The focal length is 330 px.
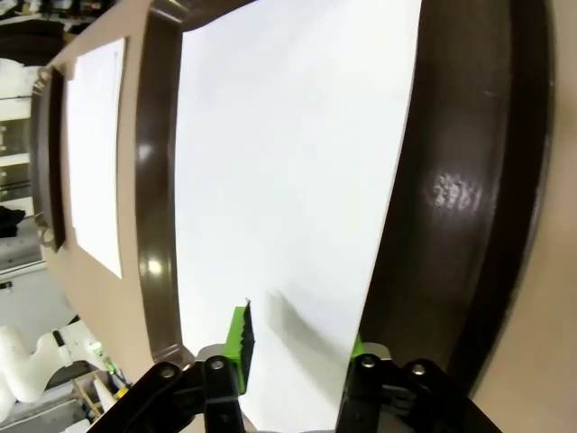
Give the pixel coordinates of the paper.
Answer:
[288,181]

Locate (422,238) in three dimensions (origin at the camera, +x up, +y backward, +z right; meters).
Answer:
(-0.006, -0.149, 0.064)

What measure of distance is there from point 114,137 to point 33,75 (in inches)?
162.49

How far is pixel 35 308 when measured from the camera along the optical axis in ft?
12.18

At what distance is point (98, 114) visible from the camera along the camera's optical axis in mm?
367

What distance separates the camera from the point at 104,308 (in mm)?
474

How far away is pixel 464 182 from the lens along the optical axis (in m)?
0.13

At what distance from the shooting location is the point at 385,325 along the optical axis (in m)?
0.17

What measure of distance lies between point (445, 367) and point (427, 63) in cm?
15.3

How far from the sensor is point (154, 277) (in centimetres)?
29.2

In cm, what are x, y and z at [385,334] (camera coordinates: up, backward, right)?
(-6.0, -16.9, 5.3)

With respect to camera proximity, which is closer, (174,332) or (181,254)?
(181,254)

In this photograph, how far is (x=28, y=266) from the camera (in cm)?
357.5

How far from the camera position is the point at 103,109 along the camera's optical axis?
0.36 metres

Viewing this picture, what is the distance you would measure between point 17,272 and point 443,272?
5195 mm

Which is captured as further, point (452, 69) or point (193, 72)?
point (193, 72)

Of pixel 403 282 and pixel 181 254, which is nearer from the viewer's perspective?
pixel 403 282

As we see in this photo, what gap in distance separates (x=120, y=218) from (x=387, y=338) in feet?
1.08
